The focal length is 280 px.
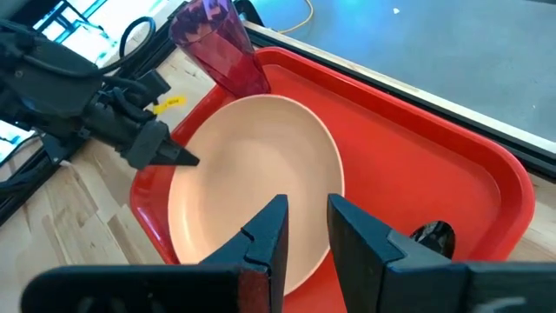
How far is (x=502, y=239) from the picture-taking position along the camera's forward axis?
0.854 ft

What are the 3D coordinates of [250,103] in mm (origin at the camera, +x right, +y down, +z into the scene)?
(-44, -73, 385)

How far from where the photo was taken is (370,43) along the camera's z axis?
1.600 metres

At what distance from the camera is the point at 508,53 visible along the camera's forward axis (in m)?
1.295

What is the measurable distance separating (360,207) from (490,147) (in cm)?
15.1

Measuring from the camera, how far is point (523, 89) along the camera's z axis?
3.932 ft

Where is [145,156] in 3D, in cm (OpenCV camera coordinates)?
(-14.8, -0.1, 30.2)

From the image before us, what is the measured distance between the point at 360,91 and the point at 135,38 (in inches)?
23.87

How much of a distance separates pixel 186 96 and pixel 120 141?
232 mm

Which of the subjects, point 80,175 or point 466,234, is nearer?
point 466,234

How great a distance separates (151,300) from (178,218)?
376 mm

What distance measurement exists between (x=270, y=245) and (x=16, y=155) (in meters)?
0.857

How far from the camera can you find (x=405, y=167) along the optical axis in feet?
1.120

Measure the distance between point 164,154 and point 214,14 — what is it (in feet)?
0.634

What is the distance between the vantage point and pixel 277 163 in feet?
1.271

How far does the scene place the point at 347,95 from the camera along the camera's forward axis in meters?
0.408

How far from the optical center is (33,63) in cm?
24.0

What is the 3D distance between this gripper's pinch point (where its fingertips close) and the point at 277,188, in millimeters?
271

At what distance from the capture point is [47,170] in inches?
22.59

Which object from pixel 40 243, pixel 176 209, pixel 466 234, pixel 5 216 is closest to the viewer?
pixel 466 234

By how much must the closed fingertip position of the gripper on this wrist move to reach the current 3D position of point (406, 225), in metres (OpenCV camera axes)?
(0.127, 0.058, 0.204)

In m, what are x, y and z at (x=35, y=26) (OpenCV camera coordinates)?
(-0.659, -0.346, 0.743)

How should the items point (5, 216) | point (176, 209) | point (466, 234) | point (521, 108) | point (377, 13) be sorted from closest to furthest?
point (466, 234) → point (176, 209) → point (5, 216) → point (521, 108) → point (377, 13)

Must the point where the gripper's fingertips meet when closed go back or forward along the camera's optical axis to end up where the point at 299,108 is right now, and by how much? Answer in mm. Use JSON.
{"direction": "forward", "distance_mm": 238}

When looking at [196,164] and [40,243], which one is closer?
[196,164]

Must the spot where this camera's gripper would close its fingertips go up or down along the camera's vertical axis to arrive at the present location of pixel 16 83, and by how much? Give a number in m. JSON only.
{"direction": "up", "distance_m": 0.080}
